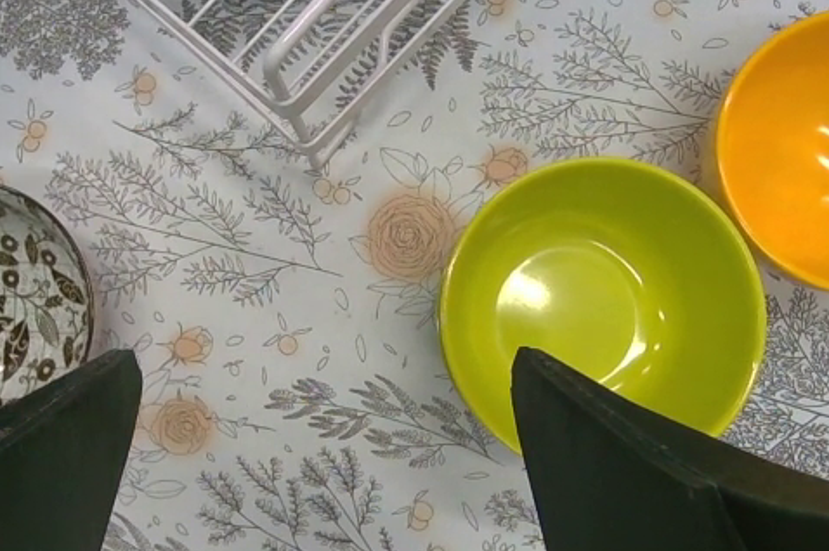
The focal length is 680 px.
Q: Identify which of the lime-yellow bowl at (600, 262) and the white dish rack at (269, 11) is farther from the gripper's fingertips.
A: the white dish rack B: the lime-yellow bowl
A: A: the white dish rack
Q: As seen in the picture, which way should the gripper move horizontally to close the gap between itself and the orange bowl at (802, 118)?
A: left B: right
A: B: right
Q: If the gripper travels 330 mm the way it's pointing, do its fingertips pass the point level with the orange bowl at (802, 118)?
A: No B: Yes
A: B: Yes
